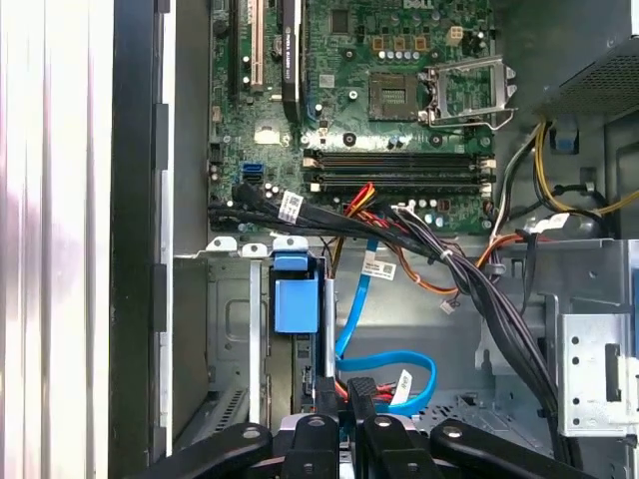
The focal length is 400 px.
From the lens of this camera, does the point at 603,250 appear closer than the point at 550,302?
Yes

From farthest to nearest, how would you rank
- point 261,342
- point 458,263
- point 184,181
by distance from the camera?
1. point 458,263
2. point 184,181
3. point 261,342

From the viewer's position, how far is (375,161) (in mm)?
333

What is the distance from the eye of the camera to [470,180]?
0.330 meters

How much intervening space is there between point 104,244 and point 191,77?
17.6 cm

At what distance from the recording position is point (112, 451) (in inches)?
6.98

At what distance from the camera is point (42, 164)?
14.00 inches

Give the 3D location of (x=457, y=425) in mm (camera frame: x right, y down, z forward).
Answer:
(40, 52, 112)

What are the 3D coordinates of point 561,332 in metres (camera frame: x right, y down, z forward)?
(0.123, 0.045, 0.197)

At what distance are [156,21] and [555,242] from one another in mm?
256

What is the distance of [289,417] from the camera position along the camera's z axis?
0.121 metres

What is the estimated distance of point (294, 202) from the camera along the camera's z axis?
0.862 ft

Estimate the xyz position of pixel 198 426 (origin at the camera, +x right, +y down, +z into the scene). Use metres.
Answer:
(-0.081, 0.124, 0.266)

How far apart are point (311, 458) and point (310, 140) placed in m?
0.286

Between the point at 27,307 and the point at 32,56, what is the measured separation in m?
0.229

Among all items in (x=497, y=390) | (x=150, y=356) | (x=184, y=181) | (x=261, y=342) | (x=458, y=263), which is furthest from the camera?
(x=497, y=390)

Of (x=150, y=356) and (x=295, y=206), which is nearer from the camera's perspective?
(x=150, y=356)

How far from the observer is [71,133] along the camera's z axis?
1.170 ft

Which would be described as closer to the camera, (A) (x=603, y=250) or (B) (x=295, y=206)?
(A) (x=603, y=250)

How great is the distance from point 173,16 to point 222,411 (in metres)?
0.255

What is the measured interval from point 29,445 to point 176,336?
22.7 centimetres

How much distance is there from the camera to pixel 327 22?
346mm

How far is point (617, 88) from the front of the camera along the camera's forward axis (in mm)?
268
